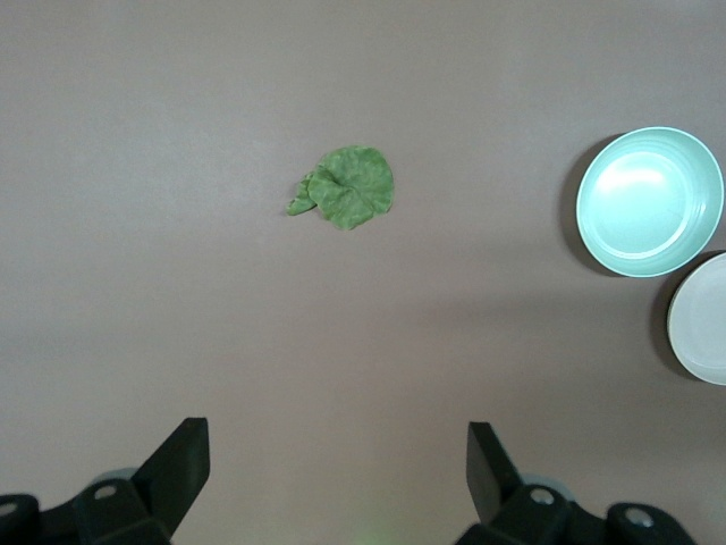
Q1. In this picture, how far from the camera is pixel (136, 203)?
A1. Approx. 59.5 cm.

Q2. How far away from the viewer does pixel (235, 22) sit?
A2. Approx. 55.9 cm.

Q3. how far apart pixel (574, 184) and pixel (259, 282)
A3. Approx. 45.7 cm.

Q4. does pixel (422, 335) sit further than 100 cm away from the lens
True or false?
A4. False.

